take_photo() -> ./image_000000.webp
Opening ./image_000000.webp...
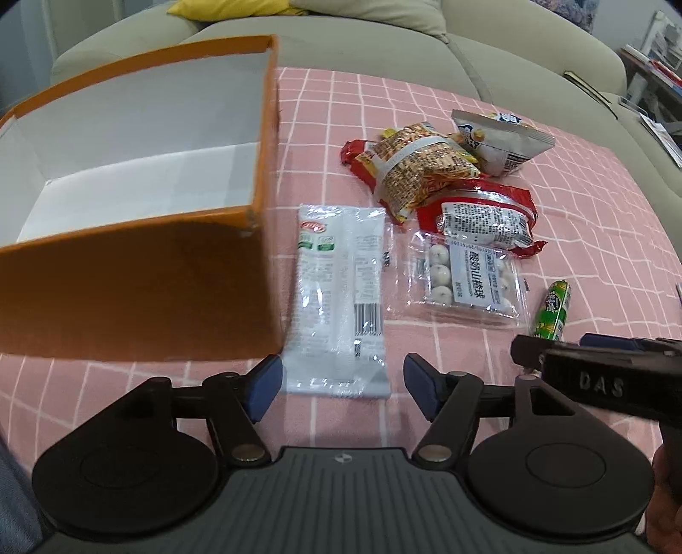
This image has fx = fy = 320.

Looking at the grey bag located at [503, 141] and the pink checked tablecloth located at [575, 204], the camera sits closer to the grey bag.
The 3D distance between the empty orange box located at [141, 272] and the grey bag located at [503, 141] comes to 30.3 centimetres.
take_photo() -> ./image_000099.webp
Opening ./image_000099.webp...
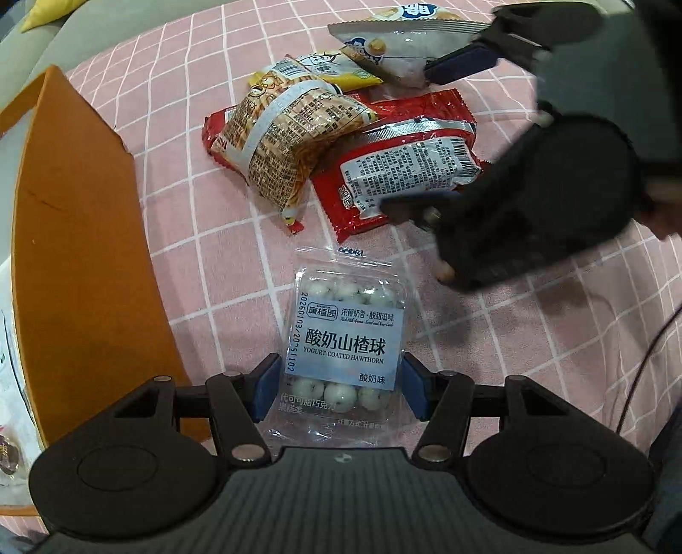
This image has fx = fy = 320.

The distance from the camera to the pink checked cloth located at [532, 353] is 17.7 centimetres.
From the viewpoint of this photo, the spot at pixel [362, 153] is 17.9 centimetres away.
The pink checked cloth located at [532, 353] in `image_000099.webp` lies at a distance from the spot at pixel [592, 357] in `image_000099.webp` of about 6.0 centimetres.
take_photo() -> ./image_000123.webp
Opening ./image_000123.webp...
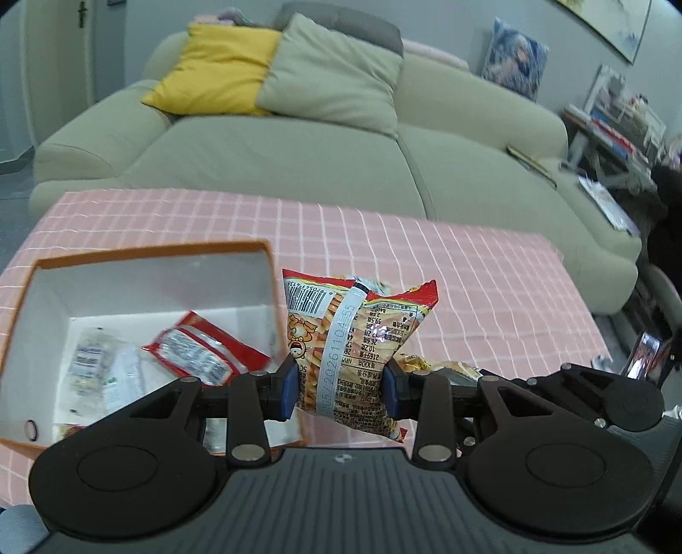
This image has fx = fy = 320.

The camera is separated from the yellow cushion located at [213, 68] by 76.1 centimetres.
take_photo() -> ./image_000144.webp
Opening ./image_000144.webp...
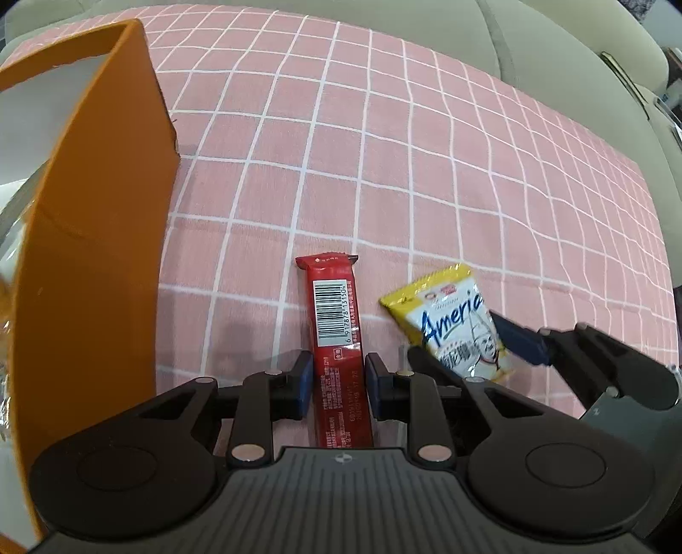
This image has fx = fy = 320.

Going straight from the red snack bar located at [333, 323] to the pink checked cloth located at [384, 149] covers 14.3 centimetres.
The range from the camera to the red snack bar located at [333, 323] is 14.7 centimetres.
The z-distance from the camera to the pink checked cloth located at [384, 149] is 22.0 centimetres.
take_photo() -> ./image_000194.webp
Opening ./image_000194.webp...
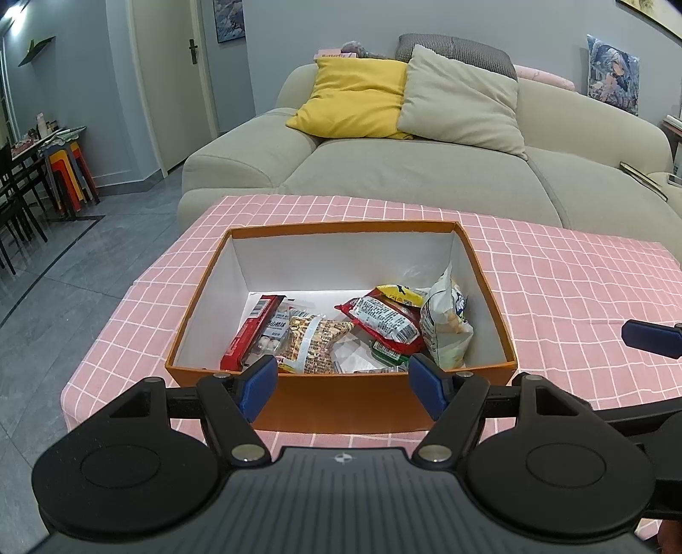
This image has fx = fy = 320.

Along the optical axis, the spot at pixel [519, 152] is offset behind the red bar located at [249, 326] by 50.2 centimetres.
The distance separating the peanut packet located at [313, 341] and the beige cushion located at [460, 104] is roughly 94.6 centimetres.
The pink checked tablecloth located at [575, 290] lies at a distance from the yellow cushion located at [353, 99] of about 89.5 centimetres.
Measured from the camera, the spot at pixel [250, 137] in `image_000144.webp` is 20.1 centimetres away.
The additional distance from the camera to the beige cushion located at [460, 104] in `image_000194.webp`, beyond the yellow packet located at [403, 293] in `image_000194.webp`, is 49.1 centimetres.
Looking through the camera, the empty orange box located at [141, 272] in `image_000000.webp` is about 9.4 centimetres away.
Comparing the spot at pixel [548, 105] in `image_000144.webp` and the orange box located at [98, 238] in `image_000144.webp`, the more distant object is the spot at pixel [548, 105] in `image_000144.webp`.
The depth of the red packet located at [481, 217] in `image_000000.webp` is 23.2 centimetres.
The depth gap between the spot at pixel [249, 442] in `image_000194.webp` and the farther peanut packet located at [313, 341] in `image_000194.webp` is 24.8 centimetres.
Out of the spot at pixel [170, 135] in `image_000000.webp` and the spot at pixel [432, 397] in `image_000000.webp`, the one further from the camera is the spot at pixel [170, 135] in `image_000000.webp`.
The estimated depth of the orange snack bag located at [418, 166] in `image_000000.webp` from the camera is 21.8 centimetres.
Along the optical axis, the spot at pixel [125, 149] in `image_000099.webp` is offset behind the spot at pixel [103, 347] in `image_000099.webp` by 8.1 centimetres.
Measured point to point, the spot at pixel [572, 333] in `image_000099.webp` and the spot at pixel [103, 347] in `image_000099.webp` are 26.8 centimetres apart.
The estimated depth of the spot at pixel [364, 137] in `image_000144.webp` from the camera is 21.9 centimetres.
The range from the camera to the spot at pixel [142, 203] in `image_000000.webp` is 22.8 centimetres.
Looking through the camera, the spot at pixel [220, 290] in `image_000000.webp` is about 11.2 centimetres away.
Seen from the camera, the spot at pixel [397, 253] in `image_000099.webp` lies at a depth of 19.0 centimetres.
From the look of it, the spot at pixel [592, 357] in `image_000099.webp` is 17.5 centimetres from the camera.
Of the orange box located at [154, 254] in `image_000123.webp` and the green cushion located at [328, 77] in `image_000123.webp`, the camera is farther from the green cushion.
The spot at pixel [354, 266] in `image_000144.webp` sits 19.0 centimetres from the camera.
